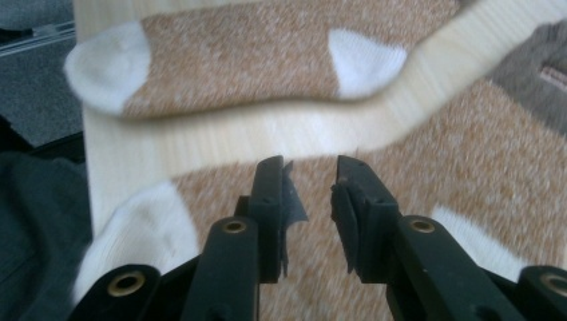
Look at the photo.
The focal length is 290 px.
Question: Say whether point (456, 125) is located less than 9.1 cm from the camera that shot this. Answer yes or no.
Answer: no

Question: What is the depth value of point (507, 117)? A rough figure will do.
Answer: 17 cm

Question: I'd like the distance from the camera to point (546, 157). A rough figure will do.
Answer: 16 cm

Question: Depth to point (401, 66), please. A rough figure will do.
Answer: 19 cm

